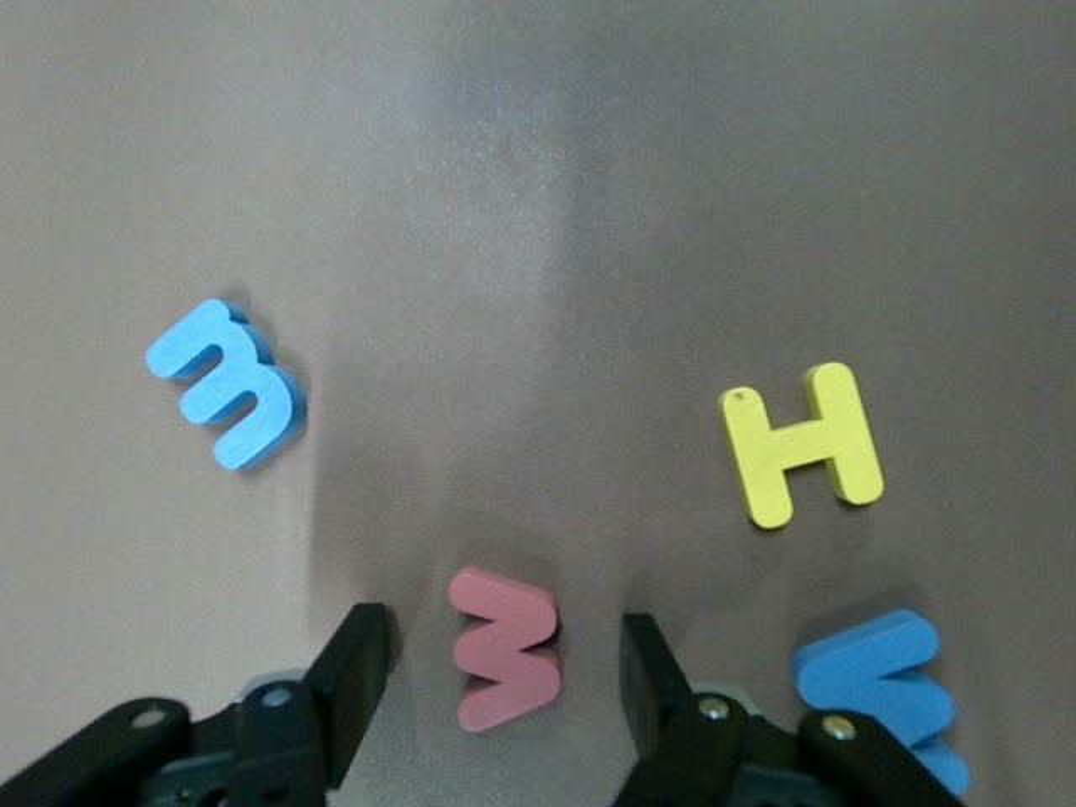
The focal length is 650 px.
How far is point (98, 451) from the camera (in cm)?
16.2
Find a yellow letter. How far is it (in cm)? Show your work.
Pixel: (834, 436)
Edges: (737, 463), (868, 427)
Apparent size = sqrt((868 - 737)^2 + (463 - 427)^2) = 136 px
Actual size: about 3.0 cm
Depth = focal length * actual size / apparent size = 650 * 3.0 / 136 = 14.3 cm
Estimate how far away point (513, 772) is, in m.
0.15
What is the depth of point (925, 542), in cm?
14.8
